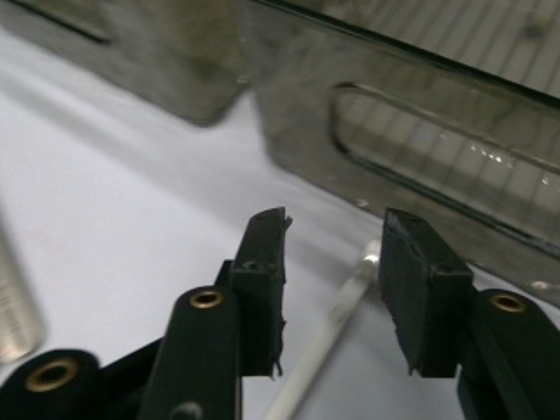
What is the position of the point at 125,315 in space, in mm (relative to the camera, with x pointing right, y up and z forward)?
(-53, -36, 132)

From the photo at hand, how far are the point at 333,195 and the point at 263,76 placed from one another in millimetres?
57

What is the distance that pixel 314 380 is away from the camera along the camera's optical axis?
12.1 cm

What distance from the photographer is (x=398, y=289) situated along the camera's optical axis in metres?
0.08

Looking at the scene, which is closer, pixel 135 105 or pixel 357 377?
pixel 357 377

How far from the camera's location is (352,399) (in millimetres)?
114

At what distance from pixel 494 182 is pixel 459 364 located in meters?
0.10

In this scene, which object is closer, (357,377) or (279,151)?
(357,377)

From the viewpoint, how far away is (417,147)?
0.510 feet

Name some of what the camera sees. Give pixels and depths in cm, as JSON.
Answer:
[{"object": "grey bin", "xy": [485, 132], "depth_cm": 8.1}, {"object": "thin white stick", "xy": [322, 336], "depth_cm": 12.2}]

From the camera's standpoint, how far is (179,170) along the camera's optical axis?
157mm

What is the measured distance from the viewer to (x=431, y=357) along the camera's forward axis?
0.07 meters

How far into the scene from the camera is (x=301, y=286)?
0.13 meters

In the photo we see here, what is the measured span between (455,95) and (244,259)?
0.06 m

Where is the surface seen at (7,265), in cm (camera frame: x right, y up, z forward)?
(-10.1, -2.1, 14.5)

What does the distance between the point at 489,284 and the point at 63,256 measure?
154mm

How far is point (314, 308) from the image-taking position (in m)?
0.13

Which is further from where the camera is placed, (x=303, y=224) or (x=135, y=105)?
(x=135, y=105)
